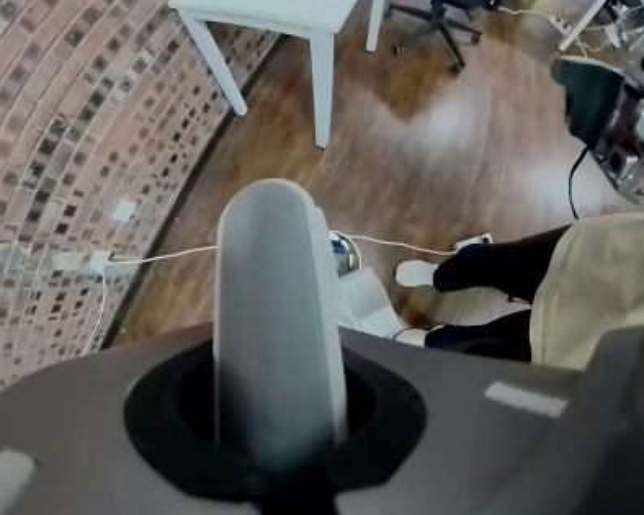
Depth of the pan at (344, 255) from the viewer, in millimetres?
1141 millimetres

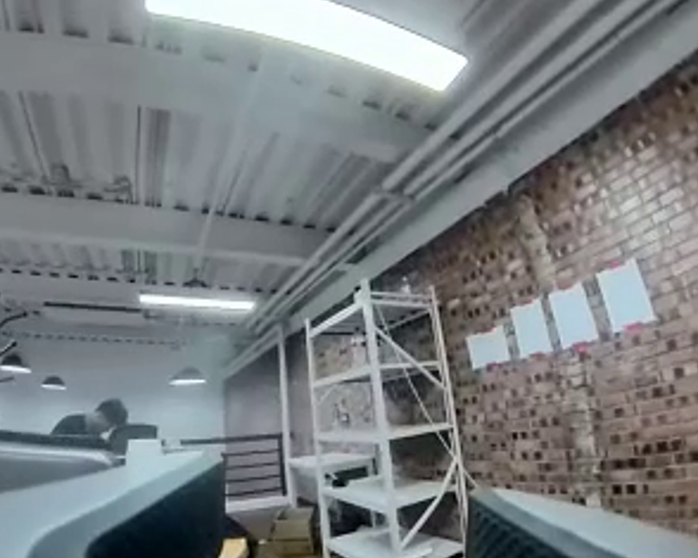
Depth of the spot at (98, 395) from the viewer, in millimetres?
4842 millimetres

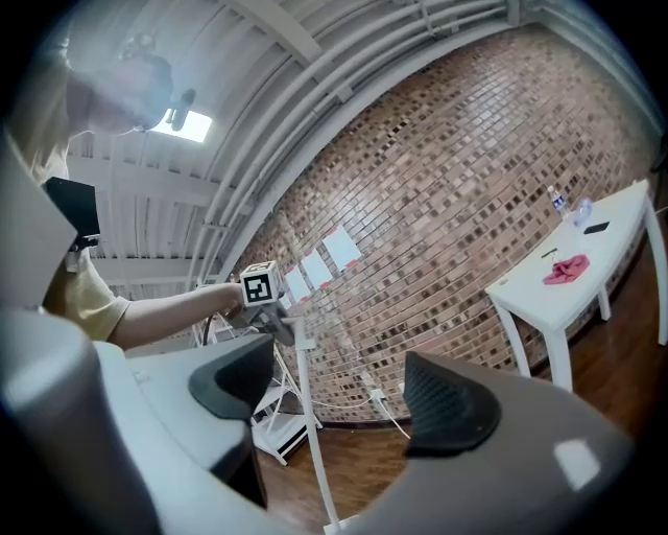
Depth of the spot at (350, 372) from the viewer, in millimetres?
1106 millimetres

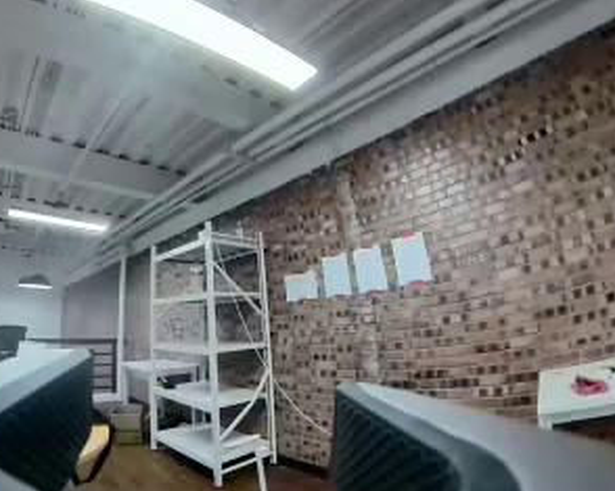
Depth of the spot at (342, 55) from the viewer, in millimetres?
2166 millimetres

